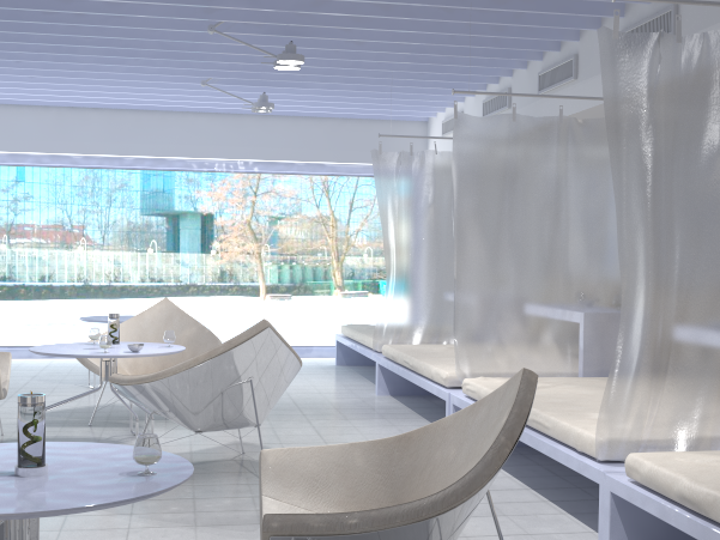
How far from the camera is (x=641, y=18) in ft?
19.3

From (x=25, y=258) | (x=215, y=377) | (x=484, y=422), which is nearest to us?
(x=484, y=422)

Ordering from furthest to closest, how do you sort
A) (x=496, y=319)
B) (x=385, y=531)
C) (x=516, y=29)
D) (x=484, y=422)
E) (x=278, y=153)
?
(x=278, y=153)
(x=516, y=29)
(x=496, y=319)
(x=484, y=422)
(x=385, y=531)

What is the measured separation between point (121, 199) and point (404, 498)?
9715 mm

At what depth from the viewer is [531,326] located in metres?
5.96

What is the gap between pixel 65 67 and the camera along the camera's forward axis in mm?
8321

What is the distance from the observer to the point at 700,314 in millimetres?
3779

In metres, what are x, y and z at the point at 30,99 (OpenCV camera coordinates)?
(-3.05, -1.57, 9.97)

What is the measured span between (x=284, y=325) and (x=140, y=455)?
398 inches

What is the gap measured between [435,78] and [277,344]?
408 centimetres

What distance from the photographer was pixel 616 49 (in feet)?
12.2

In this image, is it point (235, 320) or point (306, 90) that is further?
point (235, 320)

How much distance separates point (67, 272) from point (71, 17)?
5.93m

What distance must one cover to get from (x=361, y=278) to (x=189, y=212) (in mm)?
2148

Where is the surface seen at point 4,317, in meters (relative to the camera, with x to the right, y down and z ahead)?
(-3.99, 0.54, 12.02)

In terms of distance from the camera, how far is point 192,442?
19.5ft

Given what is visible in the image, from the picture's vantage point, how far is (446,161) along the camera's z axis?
321 inches

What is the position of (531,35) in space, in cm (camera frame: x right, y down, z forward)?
(109, -149, 676)

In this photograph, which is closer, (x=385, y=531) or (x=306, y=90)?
(x=385, y=531)

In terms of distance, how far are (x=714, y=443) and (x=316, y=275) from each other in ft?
29.6

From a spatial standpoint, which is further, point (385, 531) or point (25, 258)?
point (25, 258)

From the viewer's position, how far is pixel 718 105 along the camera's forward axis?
3.74 metres

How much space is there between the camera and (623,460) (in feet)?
12.3
